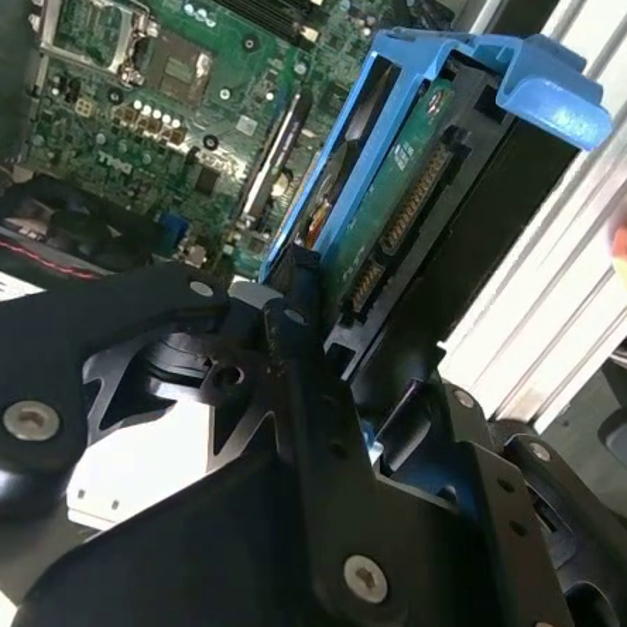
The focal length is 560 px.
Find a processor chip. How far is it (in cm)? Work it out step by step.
Location: (178, 71)
Opposite edges: (150, 56), (208, 78)
Size in the image = sqrt((208 - 150)**2 + (78 - 56)**2) = 62 px
Actual size ~ 4.2 cm
Depth = focal length * actual size / size in the image = 560 * 4.2 / 62 = 37.9 cm
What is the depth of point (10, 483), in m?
0.062
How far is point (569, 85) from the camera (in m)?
0.099
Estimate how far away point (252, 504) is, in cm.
7.5
